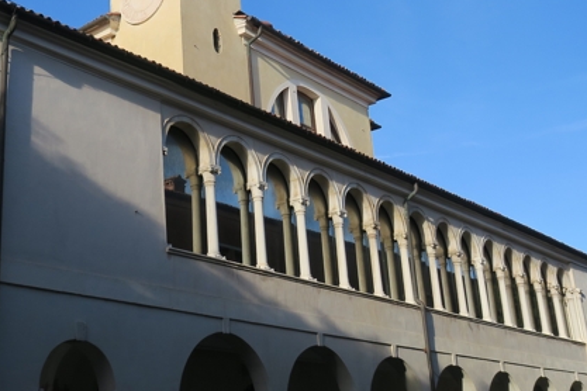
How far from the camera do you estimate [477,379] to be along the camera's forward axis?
20482mm

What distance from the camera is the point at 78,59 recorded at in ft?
39.4

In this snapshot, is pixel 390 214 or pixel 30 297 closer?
pixel 30 297

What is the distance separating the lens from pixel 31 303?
10572 millimetres

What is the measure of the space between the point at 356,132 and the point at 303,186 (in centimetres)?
832

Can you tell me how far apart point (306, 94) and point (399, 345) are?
7.39 metres

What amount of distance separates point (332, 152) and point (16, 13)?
7.76m

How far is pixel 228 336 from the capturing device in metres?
13.7

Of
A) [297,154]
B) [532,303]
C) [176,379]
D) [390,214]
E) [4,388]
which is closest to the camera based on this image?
[4,388]

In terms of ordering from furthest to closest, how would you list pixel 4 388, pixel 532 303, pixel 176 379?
pixel 532 303, pixel 176 379, pixel 4 388

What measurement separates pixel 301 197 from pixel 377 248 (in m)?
2.90

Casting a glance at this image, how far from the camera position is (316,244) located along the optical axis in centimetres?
1757

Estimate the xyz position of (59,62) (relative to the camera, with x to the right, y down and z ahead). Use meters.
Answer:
(-3.22, -1.83, 11.86)

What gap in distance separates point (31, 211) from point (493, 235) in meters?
15.4

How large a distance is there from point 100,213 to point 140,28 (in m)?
8.00

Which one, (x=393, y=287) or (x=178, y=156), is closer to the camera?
(x=178, y=156)

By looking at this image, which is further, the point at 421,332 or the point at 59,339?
the point at 421,332

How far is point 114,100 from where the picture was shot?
12.6m

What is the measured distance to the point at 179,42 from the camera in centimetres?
1804

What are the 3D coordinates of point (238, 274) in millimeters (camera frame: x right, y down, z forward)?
(-879, 1253, 14151)

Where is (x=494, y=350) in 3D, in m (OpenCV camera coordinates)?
(4.55, 3.55, 21.67)

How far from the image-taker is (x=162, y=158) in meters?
13.3

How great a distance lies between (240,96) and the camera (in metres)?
19.4
